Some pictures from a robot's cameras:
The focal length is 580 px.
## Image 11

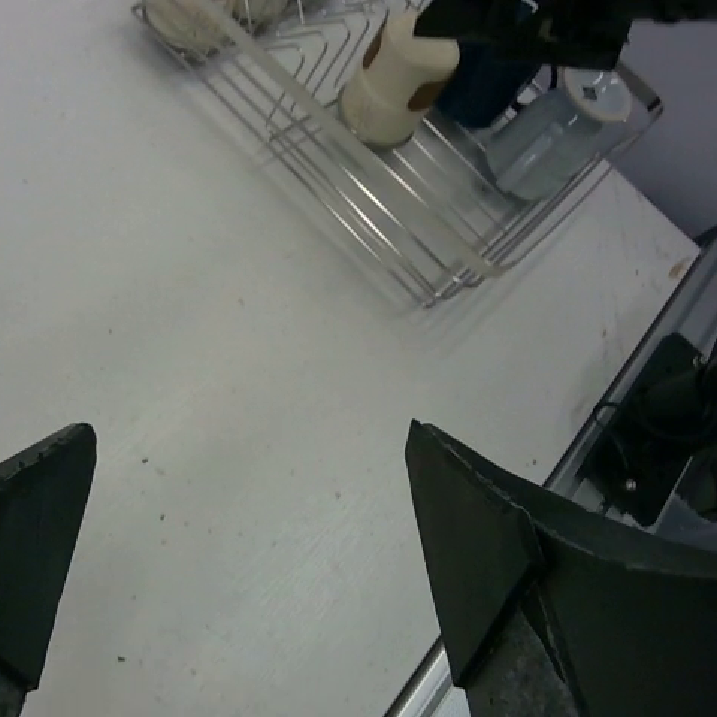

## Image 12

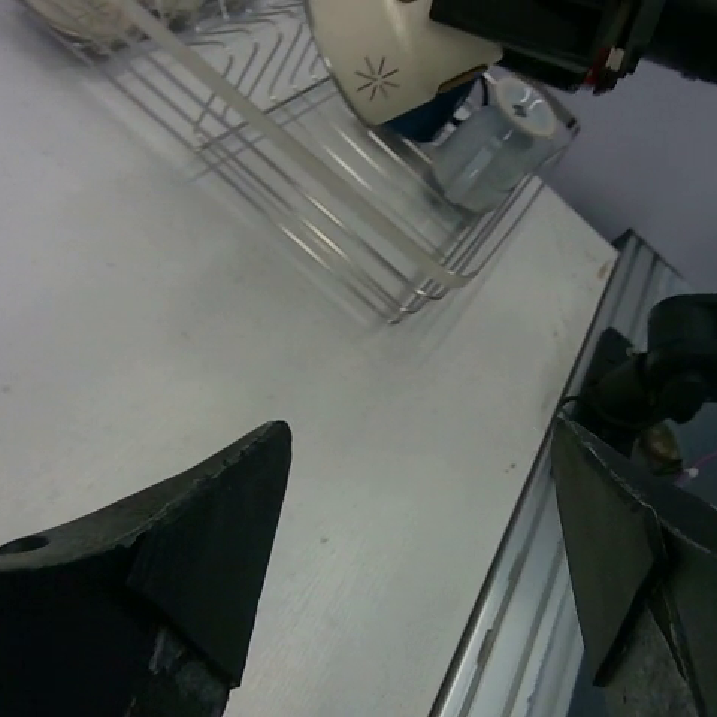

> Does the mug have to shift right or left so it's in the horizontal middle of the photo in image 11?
Left
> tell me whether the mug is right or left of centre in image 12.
Right
